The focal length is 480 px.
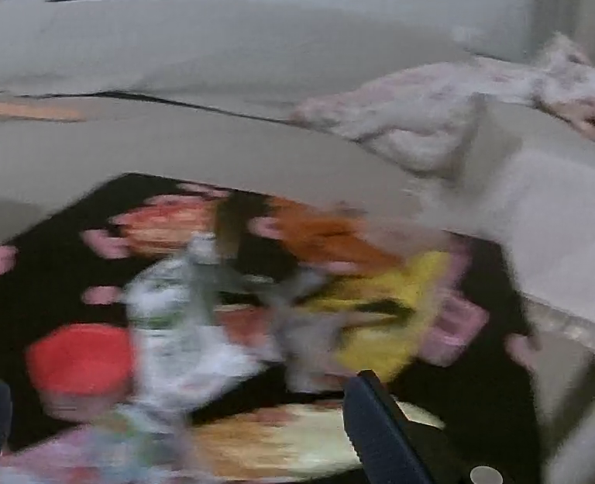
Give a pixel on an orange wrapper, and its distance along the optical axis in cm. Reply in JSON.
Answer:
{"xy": [331, 236], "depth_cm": 42.0}

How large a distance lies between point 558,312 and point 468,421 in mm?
425

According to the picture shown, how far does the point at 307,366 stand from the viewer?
0.314 m

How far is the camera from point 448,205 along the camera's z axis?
80.7 centimetres

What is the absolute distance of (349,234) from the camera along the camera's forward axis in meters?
0.408

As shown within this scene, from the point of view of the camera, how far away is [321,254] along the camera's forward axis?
16.40 inches

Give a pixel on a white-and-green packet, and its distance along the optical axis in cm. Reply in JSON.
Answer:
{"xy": [176, 329], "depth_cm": 30.5}

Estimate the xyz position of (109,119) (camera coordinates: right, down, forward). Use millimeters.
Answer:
(-402, -274, 971)

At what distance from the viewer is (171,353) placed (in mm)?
288

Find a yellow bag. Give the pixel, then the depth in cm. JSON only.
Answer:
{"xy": [393, 320], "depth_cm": 32.5}

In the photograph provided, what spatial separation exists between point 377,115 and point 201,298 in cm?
80.5

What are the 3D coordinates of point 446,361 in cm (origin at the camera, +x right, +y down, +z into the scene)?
(12.2, 9.2, 36.2)

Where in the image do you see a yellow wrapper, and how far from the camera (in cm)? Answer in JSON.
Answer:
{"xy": [269, 442], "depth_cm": 24.7}

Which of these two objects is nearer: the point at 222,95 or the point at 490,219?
the point at 490,219

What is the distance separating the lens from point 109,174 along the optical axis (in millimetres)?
749

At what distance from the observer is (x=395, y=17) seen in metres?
1.255

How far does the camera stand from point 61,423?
10.27 inches

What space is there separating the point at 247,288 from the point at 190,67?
929mm

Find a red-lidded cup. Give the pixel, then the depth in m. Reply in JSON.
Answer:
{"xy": [83, 364], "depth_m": 0.274}

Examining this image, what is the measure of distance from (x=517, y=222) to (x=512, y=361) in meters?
0.266

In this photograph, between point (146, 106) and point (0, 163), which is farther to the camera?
point (146, 106)

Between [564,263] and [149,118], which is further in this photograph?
[149,118]
